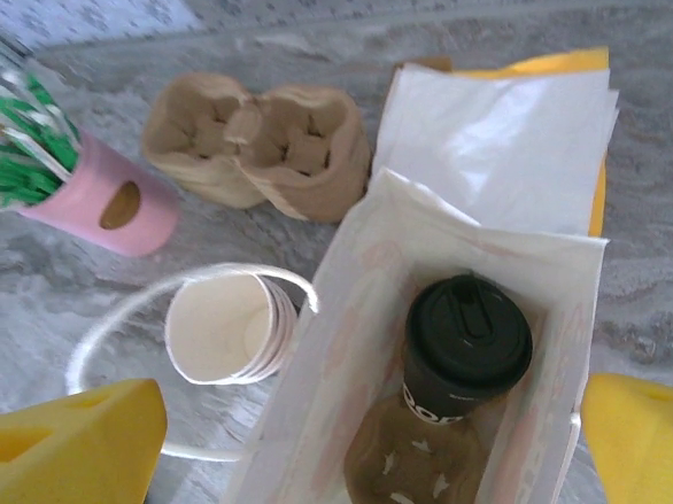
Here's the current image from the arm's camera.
### Would a person carrying the open white paper bag at (343, 343) over to the takeout coffee at (470, 336) have to move it toward the right or the left side of the photo?
right

### If the camera-carrying gripper advances 3 inches, do the fingertips stop short of the point even with the takeout coffee at (470, 336)? Return a boolean.
true

